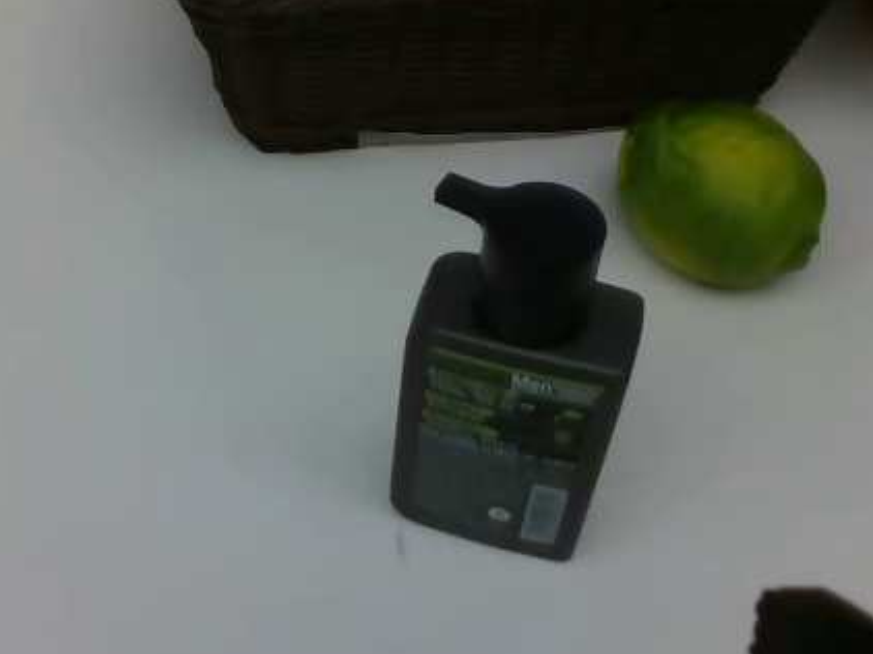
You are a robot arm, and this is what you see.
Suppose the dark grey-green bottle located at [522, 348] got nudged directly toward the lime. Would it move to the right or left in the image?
right
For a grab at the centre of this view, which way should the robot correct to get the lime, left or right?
right
